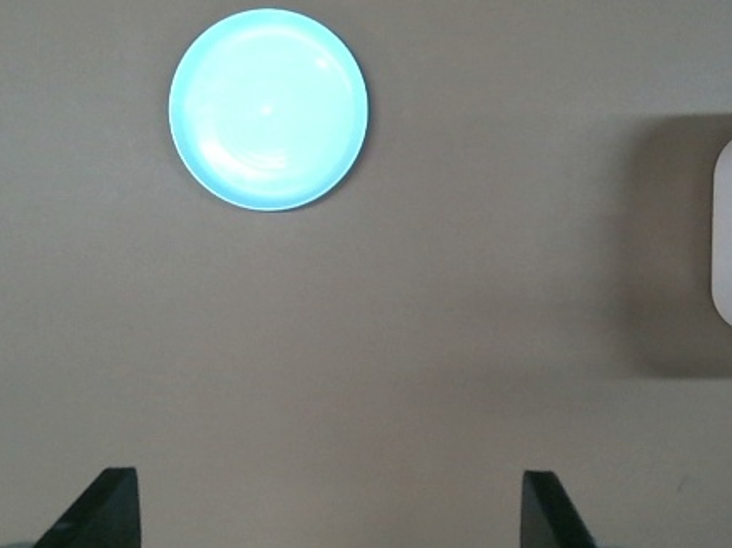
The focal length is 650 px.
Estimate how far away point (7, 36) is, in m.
0.615
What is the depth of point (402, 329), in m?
0.635
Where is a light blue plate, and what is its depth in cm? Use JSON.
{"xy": [267, 103], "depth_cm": 61.7}
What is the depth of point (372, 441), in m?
0.643
